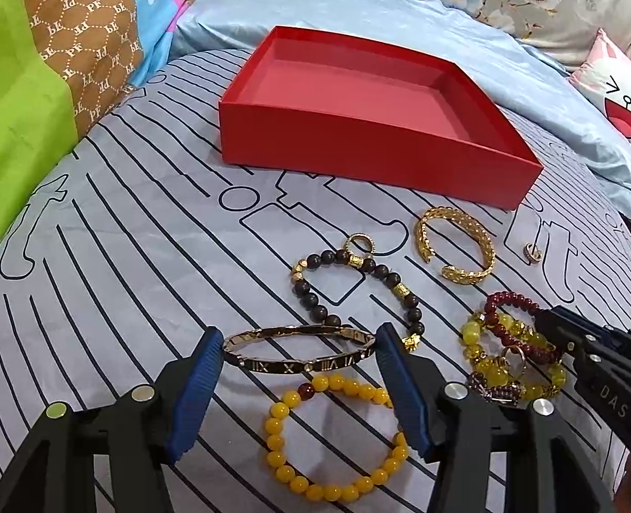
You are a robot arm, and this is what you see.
Which of the surface at column 292, row 207 and the surface at column 449, row 78 is at the greater distance from the camera?
A) the surface at column 449, row 78 B) the surface at column 292, row 207
A
Find the depth of the surface at column 418, row 138.
A) 9.3 cm B) 38.7 cm C) 18.9 cm D) 4.5 cm
C
farther from camera: the surface at column 307, row 501 or the surface at column 348, row 57?
A) the surface at column 307, row 501 B) the surface at column 348, row 57
B
What is the distance between the camera and the surface at column 530, row 273?
A) 34.0 cm B) 19.9 cm C) 58.1 cm D) 11.6 cm
B
